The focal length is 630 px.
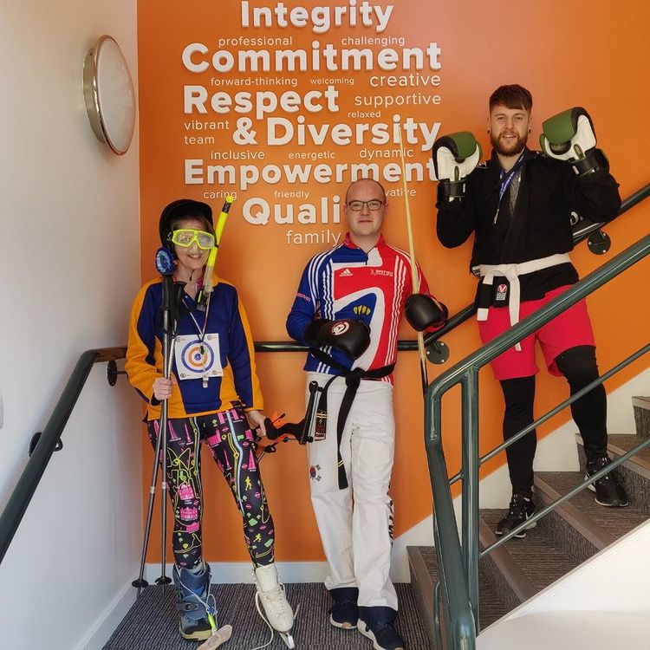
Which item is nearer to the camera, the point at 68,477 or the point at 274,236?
the point at 68,477

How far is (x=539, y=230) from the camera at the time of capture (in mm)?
2416

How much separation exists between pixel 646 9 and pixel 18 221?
8.84 ft

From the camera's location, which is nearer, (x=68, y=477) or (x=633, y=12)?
(x=68, y=477)

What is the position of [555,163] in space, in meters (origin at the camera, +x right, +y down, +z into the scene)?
(0.89, -0.62, 2.45)

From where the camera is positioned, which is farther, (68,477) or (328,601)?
(328,601)

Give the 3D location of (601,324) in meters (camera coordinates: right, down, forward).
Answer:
(1.21, 0.00, 2.78)

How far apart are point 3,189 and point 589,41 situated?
2447 millimetres

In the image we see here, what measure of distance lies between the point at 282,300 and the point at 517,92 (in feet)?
4.26

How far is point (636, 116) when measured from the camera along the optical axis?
2.77m

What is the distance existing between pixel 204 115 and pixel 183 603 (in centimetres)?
204

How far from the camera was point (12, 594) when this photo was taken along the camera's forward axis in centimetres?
177

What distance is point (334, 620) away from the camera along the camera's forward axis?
94.9 inches

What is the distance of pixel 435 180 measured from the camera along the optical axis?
2818 mm

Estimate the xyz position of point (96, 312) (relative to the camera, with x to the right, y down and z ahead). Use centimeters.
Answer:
(-86, -5, 238)

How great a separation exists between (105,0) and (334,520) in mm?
2262

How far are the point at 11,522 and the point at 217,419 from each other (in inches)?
36.2

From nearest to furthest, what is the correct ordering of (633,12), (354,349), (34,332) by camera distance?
(34,332)
(354,349)
(633,12)

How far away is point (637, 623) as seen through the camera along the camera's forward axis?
145 centimetres

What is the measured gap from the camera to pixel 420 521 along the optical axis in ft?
9.30

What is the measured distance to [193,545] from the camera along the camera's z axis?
7.78ft

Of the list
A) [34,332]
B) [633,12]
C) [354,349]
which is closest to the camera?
[34,332]

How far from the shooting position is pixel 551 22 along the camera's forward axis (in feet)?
9.15
